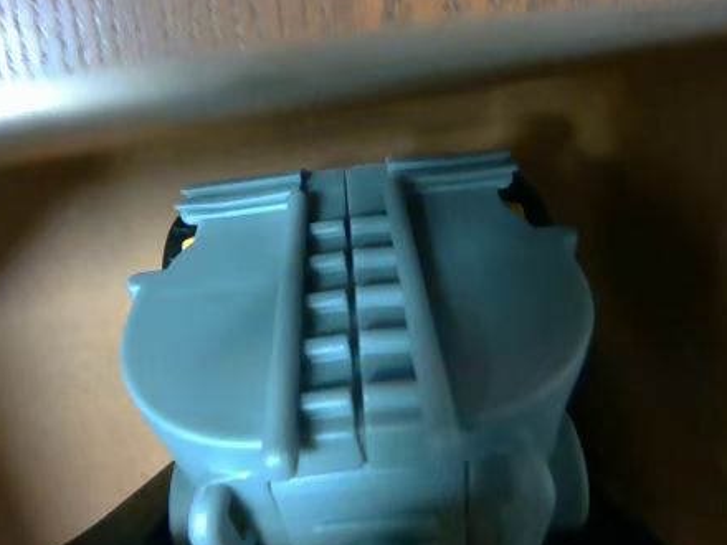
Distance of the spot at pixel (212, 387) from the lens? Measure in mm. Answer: approx. 61 mm
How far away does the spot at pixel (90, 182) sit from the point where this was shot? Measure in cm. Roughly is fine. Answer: approx. 12 cm
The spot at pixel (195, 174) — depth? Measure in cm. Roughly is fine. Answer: approx. 13 cm
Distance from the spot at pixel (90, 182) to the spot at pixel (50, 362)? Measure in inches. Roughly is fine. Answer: approx. 2 in
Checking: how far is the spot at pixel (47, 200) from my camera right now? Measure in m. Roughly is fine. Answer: approx. 0.12 m
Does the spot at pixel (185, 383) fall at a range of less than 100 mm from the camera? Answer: yes
